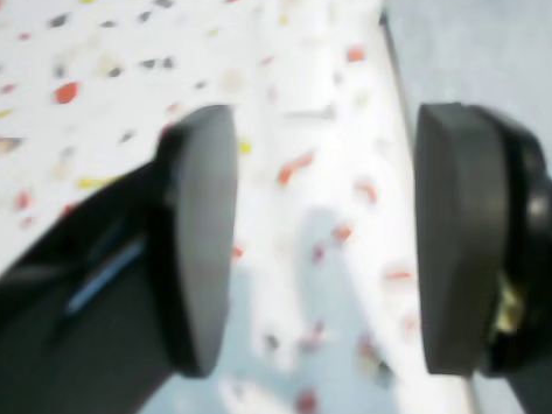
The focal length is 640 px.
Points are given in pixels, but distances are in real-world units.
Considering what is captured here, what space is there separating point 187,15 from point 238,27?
0.094ft

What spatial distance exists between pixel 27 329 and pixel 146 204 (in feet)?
0.081

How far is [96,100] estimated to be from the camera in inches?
12.05

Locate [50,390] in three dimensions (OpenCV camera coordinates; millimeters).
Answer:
(-25, 21, 74)

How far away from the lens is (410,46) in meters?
0.273

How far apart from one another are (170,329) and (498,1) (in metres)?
0.234

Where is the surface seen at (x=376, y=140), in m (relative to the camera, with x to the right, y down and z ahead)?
(0.042, -0.028, 0.260)

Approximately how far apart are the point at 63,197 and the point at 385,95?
147 mm

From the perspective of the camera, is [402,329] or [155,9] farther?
[155,9]

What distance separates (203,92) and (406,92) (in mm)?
92

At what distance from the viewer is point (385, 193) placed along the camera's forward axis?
0.819ft

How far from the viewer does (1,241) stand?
0.287 m

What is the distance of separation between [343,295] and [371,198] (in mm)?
41

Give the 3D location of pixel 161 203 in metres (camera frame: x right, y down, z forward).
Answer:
(-0.016, -0.001, 0.090)

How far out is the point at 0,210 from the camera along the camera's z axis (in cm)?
29.4

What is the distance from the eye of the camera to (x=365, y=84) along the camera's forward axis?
272 millimetres

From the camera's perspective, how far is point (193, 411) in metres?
0.236

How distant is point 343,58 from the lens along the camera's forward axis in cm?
28.0

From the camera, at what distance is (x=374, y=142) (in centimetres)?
26.0
